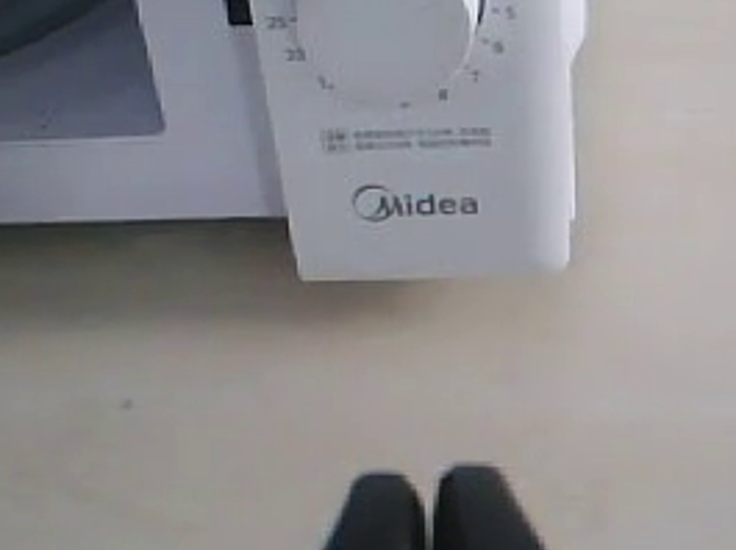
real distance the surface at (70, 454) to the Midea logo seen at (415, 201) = 11.8 cm
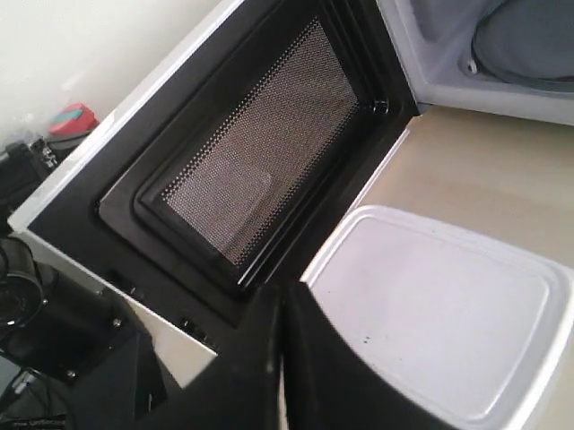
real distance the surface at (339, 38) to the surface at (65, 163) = 28.3 cm
